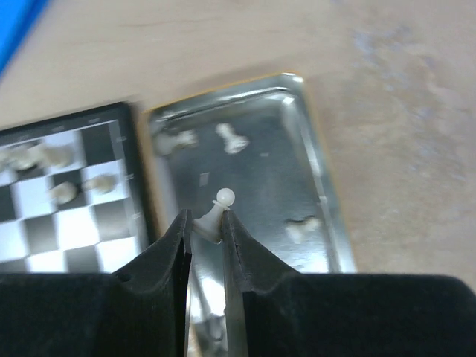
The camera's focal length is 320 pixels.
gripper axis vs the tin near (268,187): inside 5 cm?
No
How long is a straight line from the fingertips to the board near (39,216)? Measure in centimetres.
Approximately 18 cm
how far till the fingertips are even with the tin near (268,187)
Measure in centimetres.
Approximately 8 cm
